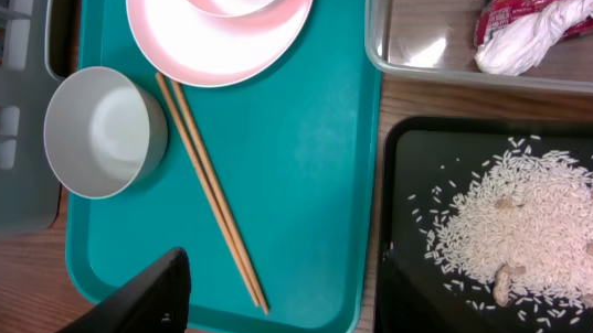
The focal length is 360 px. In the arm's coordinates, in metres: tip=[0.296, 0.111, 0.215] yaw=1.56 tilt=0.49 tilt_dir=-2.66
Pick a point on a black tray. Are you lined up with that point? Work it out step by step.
Black tray: pixel (420, 310)
Going straight down, the gripper lands at: (346, 178)
Error right in the image ≈ 0.032 m
Error up in the image ≈ 0.002 m
Image right, in the arm's axes = (cos(yaw), sin(yaw)) = (cos(1.56), sin(1.56)) = (0.011, 1.000)
Image up, in the arm's axes = (-sin(yaw), cos(yaw)) = (-1.000, 0.011)
Move = error right × image right + error up × image up = 0.032 × (0.011, 1.000) + 0.002 × (-1.000, 0.011) = (-0.002, 0.032) m
Target = tip + move = (0.296, 0.111) + (-0.002, 0.032) = (0.294, 0.143) m
Length of the move = √((-0.002)² + 0.032²) = 0.032 m
Lined up (within 0.02 m)? 0.032 ≥ 0.02, so no
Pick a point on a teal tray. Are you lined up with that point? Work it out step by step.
Teal tray: pixel (287, 124)
Going straight down, the gripper lands at: (346, 178)
Error right in the image ≈ -0.054 m
Error up in the image ≈ 0.047 m
Image right, in the arm's axes = (cos(yaw), sin(yaw)) = (cos(1.56), sin(1.56)) = (0.011, 1.000)
Image up, in the arm's axes = (-sin(yaw), cos(yaw)) = (-1.000, 0.011)
Move = error right × image right + error up × image up = -0.054 × (0.011, 1.000) + 0.047 × (-1.000, 0.011) = (-0.048, -0.053) m
Target = tip + move = (0.296, 0.111) + (-0.048, -0.053) = (0.248, 0.058) m
Length of the move = √((-0.048)² + (-0.053)²) = 0.072 m
Lined up (within 0.02 m)? 0.072 ≥ 0.02, so no
